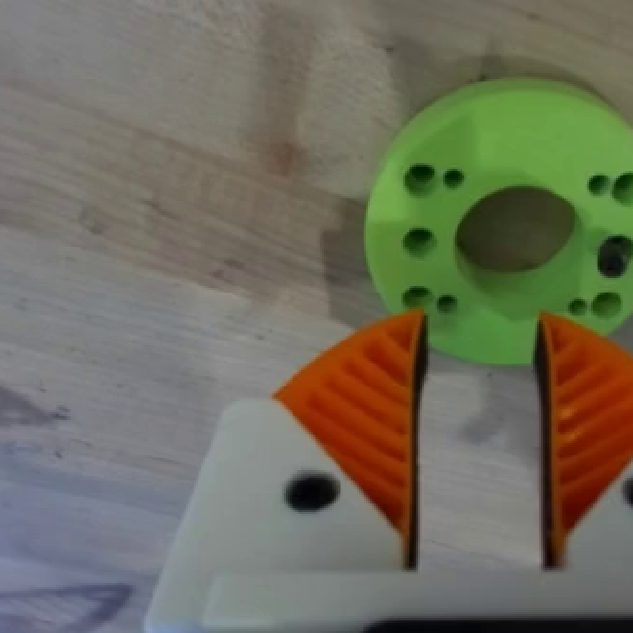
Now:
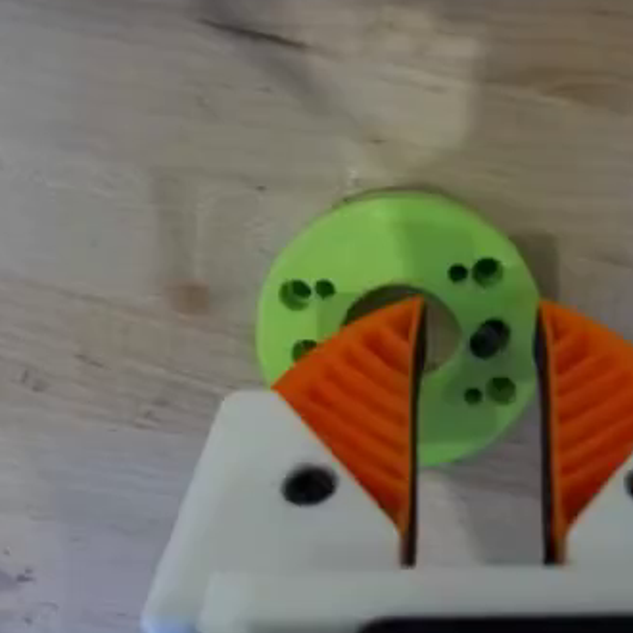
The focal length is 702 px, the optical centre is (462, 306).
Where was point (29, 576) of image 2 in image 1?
[65, 414]
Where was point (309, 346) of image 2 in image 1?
[423, 239]
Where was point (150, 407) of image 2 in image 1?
[222, 267]
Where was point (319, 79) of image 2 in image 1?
out of view
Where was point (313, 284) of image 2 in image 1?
[442, 173]
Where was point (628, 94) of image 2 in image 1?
out of view
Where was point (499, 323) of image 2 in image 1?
[628, 241]
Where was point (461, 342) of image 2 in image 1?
[586, 253]
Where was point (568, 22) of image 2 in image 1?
out of view
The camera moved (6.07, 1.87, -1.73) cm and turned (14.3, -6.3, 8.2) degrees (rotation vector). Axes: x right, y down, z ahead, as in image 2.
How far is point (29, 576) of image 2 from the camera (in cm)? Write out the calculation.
Same point in image 1: (65, 414)
Lens distortion: small
Without the rotation = (65, 414) rotated by (-14.3, 6.3, -8.2) degrees = (166, 646)
Parallax in x = 166 - 29 = 137 px
Pixels from centre = 166 - 462 = -296 px
Depth = (focal length · move right - pixels from centre · move ahead) / parallax = (702 · 6.07 - (-296) · (-1.73)) / 137 = (4261.14 - 512.08) / 137 = 3749.06 / 137 = 27.4 cm
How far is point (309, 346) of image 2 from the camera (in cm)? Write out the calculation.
Same point in image 1: (423, 239)
Lens distortion: small
Without the rotation = (423, 239) rotated by (-14.3, 6.3, -8.2) degrees = (504, 416)
Parallax in x = 504 - 309 = 195 px
Pixels from centre = 504 - 462 = 42 px
Depth = (focal length · move right - pixels from centre · move ahead) / parallax = (702 · 6.07 - 42 · (-1.73)) / 195 = (4261.14 - (-72.66)) / 195 = 4333.8 / 195 = 22.2 cm
